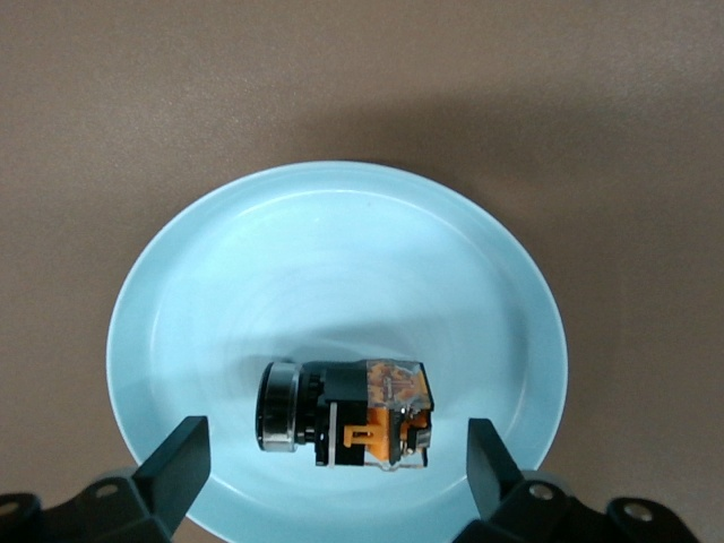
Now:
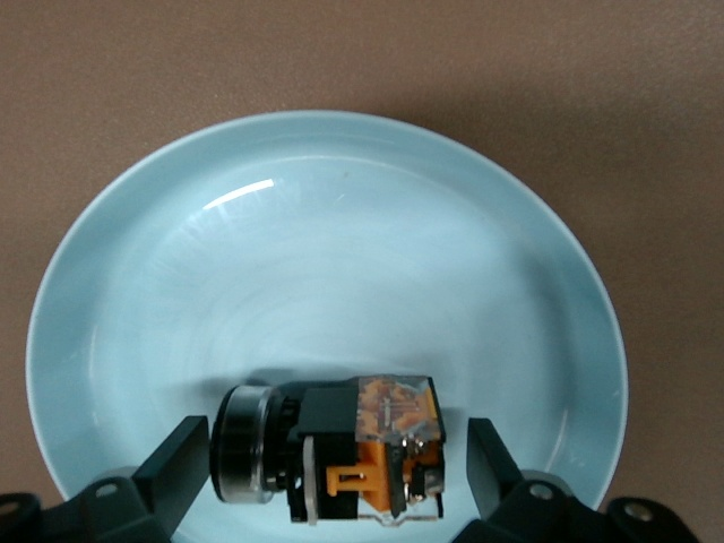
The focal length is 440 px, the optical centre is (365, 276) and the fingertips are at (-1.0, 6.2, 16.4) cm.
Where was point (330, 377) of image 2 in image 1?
[344, 357]
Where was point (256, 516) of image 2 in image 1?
[288, 461]
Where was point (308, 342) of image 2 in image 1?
[328, 330]
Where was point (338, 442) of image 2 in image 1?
[355, 407]
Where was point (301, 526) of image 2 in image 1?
[323, 469]
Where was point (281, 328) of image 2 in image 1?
[308, 318]
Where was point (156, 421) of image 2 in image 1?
[197, 389]
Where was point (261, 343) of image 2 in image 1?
[292, 329]
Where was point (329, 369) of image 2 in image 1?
[343, 352]
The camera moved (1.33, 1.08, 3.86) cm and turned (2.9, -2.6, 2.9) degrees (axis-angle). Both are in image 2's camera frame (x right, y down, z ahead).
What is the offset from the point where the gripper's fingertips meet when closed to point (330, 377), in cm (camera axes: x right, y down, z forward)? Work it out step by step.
Same point in image 1: (344, 357)
Lens distortion: small
Without the rotation = (344, 357) rotated by (-2.9, 2.6, -2.9) degrees = (369, 381)
Parallax in x = 369 - 330 = 39 px
Pixels from centre = 369 - 365 = 4 px
Depth = (focal length * move right - pixels from centre * move ahead) / parallax = (440 * 1.33 - 4 * 3.86) / 39 = (585.2 - 15.44) / 39 = 569.76 / 39 = 14.6 cm
Right of the camera = (x - centre x) * depth / focal length = (330 - 365) * 14.6 / 440 = -1.2 cm
Down from the camera = (y - centre y) * depth / focal length = (377 - 276) * 14.6 / 440 = 3.4 cm
Offset = (right, down, depth) - fingertips = (-1.2, 3.4, 14.6) - (-1.0, 6.2, 16.4) = (-0.2, -2.8, -1.8) cm
Between the fingers? no
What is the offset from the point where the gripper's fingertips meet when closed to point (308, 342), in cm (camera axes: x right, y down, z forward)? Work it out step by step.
Same point in image 1: (328, 330)
Lens distortion: small
Without the rotation = (328, 330) rotated by (-2.9, 2.6, -2.9) degrees = (351, 354)
Parallax in x = 351 - 308 = 43 px
Pixels from centre = 351 - 365 = -14 px
Depth = (focal length * move right - pixels from centre * move ahead) / parallax = (440 * 1.33 - (-14) * 3.86) / 43 = (585.2 - (-54.04)) / 43 = 639.24 / 43 = 14.9 cm
Right of the camera = (x - centre x) * depth / focal length = (308 - 365) * 14.9 / 440 = -1.9 cm
Down from the camera = (y - centre y) * depth / focal length = (342 - 276) * 14.9 / 440 = 2.2 cm
Offset = (right, down, depth) - fingertips = (-1.9, 2.2, 14.9) - (-1.0, 6.2, 16.4) = (-0.9, -4.0, -1.5) cm
Between the fingers? no
